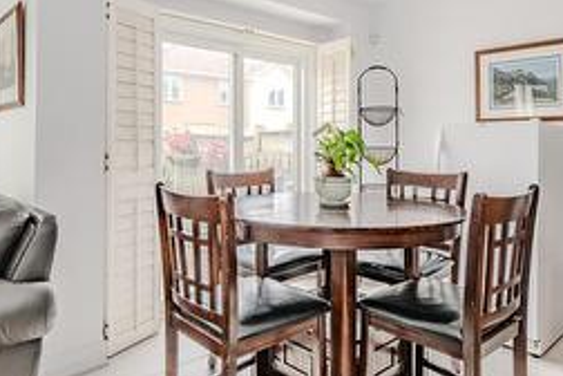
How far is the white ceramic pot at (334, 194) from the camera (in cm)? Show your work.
Edge pixels: (315, 191), (352, 191)
Real size ≈ 16.5 cm
Size in the image = 352 − 315 = 37 px
Focal length ≈ 450 px
Distance = focal length × real size ÷ size in the image = 450 × 16.5 ÷ 37 = 200.7 cm
